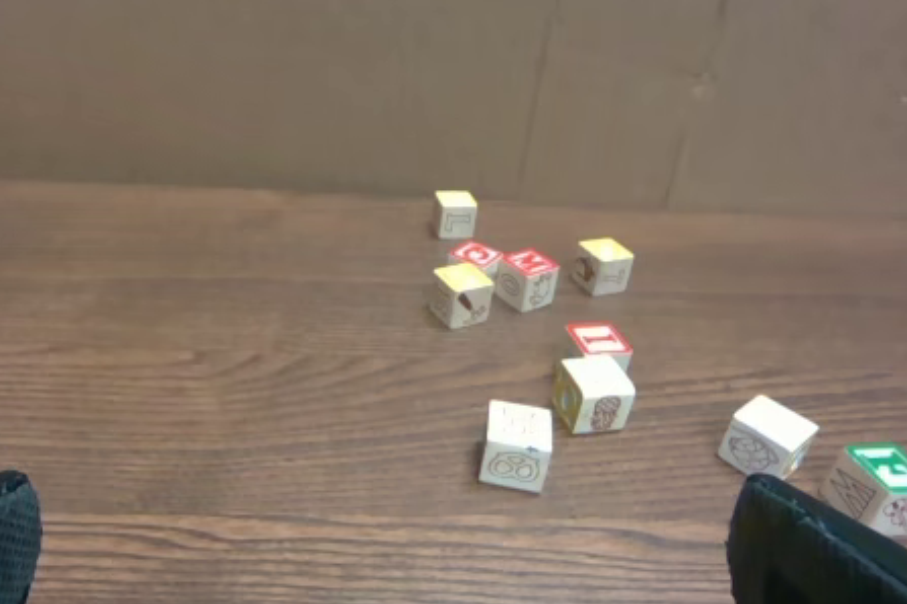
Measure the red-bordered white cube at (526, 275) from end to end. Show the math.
Real size ≈ 4.3 cm
Edge pixels: (522, 311), (530, 251)
Size in the image = √((530 − 522)² + (311 − 251)²) = 61 px
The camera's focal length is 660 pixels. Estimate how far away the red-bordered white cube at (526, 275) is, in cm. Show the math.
Distance from the camera = focal length × real size ÷ size in the image = 660 × 4.3 ÷ 61 = 46.5 cm
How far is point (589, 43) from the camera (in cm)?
56.1
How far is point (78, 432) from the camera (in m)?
0.331
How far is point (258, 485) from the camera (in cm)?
31.0
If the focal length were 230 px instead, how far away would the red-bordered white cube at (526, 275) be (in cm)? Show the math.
Distance from the camera = focal length × real size ÷ size in the image = 230 × 4.3 ÷ 61 = 16.2 cm
